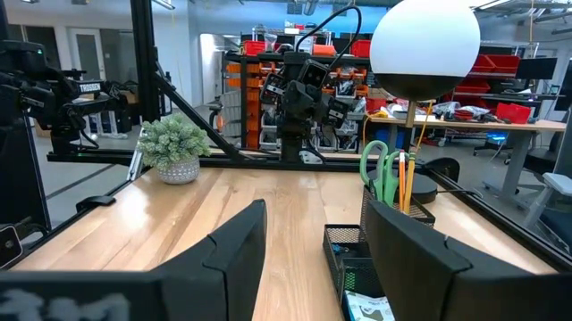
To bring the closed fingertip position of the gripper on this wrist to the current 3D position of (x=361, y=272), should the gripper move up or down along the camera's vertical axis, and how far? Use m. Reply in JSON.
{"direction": "down", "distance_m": 0.104}

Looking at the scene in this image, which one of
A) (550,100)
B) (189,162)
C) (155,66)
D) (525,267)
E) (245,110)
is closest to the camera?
(525,267)

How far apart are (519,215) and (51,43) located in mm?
6611

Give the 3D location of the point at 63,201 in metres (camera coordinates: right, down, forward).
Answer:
(-1.884, 0.331, 2.404)

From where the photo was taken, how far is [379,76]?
574mm

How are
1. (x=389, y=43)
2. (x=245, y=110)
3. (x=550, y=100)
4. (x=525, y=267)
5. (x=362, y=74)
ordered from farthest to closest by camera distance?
(x=550, y=100), (x=245, y=110), (x=362, y=74), (x=389, y=43), (x=525, y=267)

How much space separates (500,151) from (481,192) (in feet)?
5.690

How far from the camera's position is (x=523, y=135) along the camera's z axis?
2606mm

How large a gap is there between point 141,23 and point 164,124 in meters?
0.255

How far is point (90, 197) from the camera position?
21.42 inches

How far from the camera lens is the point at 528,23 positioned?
456.8 cm

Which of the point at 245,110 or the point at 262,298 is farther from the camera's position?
the point at 245,110

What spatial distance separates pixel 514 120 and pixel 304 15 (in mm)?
3709

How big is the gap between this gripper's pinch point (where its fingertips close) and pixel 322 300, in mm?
263

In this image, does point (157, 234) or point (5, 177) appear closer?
point (157, 234)

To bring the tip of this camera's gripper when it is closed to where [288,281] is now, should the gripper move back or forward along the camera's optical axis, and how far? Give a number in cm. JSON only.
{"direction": "forward", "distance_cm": 25.2}

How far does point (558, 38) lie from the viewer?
4.423 meters

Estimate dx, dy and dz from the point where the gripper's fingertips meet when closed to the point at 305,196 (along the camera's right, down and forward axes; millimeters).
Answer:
(27, 53, 499)

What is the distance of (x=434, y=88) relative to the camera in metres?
0.535

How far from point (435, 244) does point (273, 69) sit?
2.367 meters

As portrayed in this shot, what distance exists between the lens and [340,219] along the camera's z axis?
51.9 cm

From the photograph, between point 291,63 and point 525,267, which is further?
point 291,63

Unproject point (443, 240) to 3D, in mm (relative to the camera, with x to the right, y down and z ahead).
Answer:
(39, 19, 72)

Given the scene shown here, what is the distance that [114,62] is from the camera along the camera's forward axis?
4.832 meters

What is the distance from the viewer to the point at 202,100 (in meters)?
5.291

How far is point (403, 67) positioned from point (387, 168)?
0.230 meters

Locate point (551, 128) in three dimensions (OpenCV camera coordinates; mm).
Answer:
(2045, -262, 2216)
